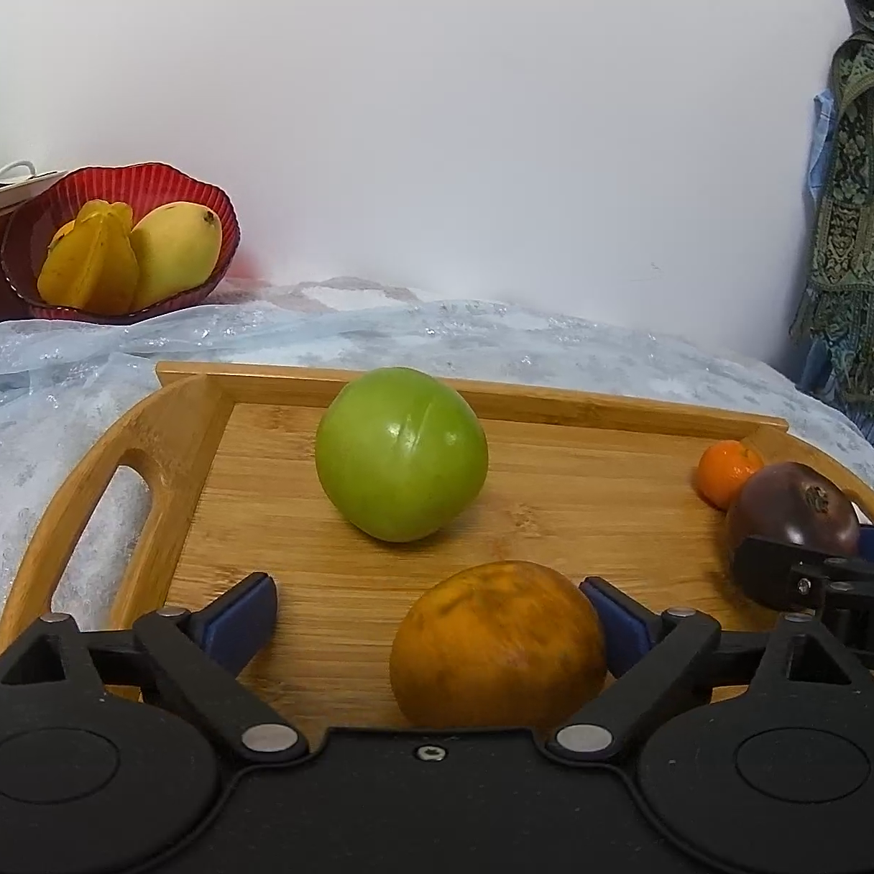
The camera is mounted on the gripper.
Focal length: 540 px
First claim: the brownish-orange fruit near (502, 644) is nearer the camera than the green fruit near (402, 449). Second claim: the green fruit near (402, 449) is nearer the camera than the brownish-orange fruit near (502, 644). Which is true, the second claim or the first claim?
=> the first claim
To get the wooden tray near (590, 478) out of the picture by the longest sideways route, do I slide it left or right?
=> left
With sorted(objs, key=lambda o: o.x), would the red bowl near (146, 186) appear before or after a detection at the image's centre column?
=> before
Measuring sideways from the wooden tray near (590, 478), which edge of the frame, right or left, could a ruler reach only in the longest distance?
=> left
